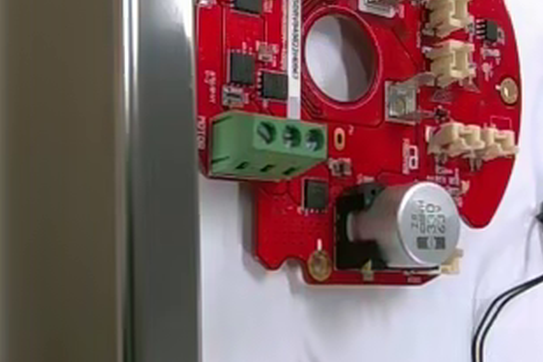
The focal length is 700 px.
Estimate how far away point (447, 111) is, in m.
0.159
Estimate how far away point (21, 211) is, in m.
0.106
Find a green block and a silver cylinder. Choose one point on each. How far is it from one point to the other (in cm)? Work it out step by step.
Green block: at (239, 146), depth ≈ 12.0 cm
Silver cylinder: at (408, 224), depth ≈ 13.1 cm
Offset in the image plane ≈ 3.5 cm
Depth offset = 13.1 − 12.0 = 1.1 cm
Distance = √(offset in the image plane² + depth offset²) = √(3.5² + 1.1²) = 3.7 cm
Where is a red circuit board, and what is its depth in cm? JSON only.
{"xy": [359, 141], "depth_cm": 14.5}
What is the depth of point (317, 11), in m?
0.140
